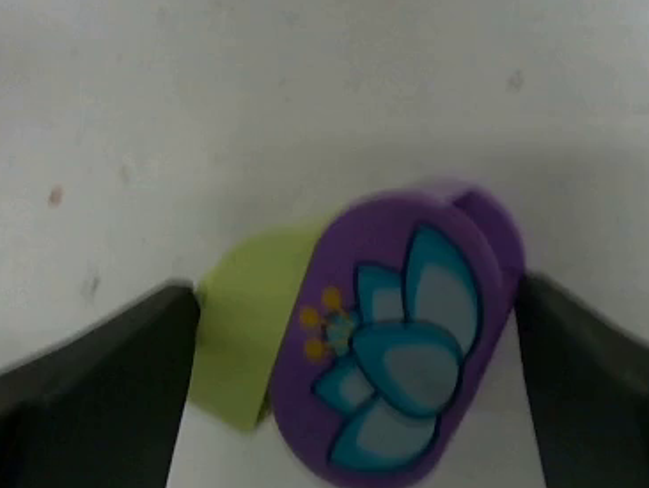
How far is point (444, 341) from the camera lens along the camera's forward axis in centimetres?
12.7

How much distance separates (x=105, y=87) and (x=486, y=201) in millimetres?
106

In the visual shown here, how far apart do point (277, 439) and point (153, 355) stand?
7.8 cm

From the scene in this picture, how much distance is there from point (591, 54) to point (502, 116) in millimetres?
22

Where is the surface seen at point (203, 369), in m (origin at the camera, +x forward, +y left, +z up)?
(0.146, 0.024, -0.025)

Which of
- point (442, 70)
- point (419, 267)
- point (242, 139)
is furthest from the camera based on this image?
point (242, 139)

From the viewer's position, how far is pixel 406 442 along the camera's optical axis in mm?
132

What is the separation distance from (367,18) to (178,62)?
0.168 feet

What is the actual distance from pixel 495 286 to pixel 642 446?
0.178ft

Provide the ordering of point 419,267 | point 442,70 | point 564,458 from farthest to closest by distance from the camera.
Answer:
point 442,70, point 419,267, point 564,458

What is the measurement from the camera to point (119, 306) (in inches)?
7.87

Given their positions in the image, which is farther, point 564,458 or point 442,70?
point 442,70

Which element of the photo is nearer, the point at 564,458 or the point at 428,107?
the point at 564,458

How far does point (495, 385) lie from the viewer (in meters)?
0.163

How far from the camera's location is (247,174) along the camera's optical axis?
17.6 cm

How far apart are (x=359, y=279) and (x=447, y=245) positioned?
0.018 meters

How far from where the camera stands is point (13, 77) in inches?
7.77

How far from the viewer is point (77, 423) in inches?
3.60

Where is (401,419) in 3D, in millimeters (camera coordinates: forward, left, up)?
(131, -14, -32)

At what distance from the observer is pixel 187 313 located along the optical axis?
0.451ft

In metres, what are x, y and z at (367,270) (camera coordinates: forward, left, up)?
(0.131, -0.008, -0.005)

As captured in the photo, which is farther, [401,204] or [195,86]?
[195,86]

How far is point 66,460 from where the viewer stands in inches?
3.50
